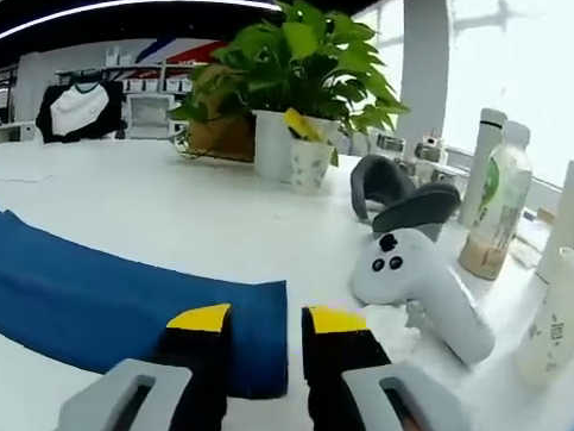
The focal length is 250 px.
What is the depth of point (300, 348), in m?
0.121
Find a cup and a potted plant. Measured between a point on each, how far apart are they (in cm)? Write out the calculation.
Cup: at (311, 157), depth ≈ 39.7 cm
Potted plant: at (314, 63), depth ≈ 37.7 cm
Difference across the image ≈ 16.0 cm
Depth difference = 39.7 − 37.7 = 2.0 cm
Total distance = √(difference across the image² + depth difference²) = √(16.0² + 2.0²) = 16.1 cm
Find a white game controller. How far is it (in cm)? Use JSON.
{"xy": [402, 268], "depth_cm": 14.6}
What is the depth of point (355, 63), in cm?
34.1
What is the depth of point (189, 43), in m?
4.445
